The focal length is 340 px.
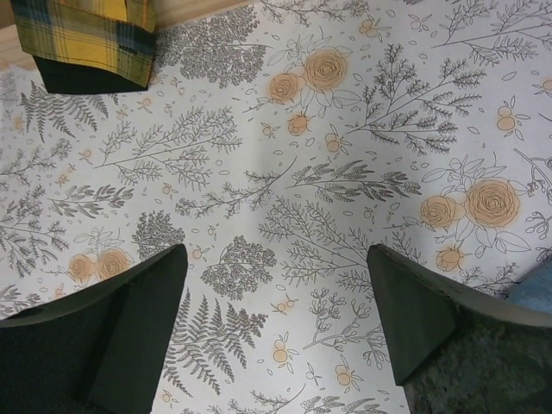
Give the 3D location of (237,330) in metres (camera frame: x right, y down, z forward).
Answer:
(-0.038, 0.111, 0.312)

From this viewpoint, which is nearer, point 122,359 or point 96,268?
point 122,359

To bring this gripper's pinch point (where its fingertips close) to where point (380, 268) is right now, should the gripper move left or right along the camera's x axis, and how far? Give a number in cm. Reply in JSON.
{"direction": "right", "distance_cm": 4.1}

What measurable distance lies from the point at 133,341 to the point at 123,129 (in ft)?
1.025

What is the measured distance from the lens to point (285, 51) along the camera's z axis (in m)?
0.318

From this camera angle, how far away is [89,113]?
0.368 metres

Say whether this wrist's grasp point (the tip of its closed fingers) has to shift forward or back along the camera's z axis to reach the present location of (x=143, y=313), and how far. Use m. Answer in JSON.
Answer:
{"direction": "back", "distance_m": 0.046}

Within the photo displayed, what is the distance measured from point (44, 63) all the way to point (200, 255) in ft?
0.822

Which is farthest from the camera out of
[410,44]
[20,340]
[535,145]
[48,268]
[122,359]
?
[48,268]

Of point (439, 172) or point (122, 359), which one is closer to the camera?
point (122, 359)

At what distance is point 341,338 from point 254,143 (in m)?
0.192

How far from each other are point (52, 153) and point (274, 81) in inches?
10.43

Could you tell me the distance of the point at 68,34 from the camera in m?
0.310

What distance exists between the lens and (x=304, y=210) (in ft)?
0.998

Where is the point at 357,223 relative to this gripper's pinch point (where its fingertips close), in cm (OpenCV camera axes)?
(6.9, -0.7, 14.3)

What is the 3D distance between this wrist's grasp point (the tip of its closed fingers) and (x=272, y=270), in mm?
162

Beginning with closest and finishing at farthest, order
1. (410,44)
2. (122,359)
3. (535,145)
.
(122,359) → (535,145) → (410,44)

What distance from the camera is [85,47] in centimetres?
32.1

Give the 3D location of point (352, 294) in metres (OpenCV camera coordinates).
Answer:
(0.063, 0.072, 0.290)

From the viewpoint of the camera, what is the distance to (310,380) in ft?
0.963

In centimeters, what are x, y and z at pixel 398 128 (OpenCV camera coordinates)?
(10.3, -7.0, 28.9)

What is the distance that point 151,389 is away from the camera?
11.1 centimetres

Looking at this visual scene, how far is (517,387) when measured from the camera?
60 millimetres

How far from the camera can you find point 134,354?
0.097m

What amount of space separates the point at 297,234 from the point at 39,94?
34.4 cm

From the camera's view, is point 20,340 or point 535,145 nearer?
point 20,340

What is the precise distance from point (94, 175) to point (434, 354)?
371 mm
